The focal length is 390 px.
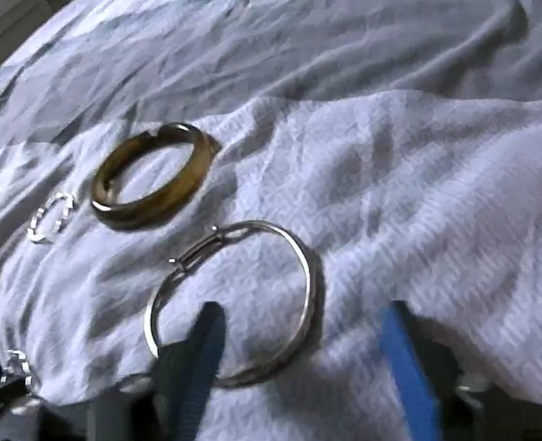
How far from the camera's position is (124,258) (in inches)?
6.84

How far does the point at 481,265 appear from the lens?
11.9cm

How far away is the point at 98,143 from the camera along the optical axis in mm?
250

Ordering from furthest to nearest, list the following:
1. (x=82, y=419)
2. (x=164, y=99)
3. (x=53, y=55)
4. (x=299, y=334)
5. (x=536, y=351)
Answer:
(x=53, y=55) > (x=164, y=99) > (x=299, y=334) > (x=536, y=351) > (x=82, y=419)

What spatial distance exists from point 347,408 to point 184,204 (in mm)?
118

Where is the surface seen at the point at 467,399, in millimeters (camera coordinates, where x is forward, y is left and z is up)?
(66, -40, -38)

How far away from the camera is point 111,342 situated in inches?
5.90

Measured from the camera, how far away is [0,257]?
214mm

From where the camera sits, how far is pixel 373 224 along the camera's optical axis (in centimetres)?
14.3

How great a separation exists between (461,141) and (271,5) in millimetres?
235

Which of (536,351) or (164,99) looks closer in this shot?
(536,351)

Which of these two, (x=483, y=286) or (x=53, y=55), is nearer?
(x=483, y=286)

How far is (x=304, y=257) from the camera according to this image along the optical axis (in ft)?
0.472

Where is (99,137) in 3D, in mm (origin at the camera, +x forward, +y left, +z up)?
(255, 124, 58)

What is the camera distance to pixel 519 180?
0.434 feet

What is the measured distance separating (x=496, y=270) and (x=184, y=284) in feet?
0.393

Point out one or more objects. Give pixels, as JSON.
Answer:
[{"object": "thin silver bangle", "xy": [312, 282]}]
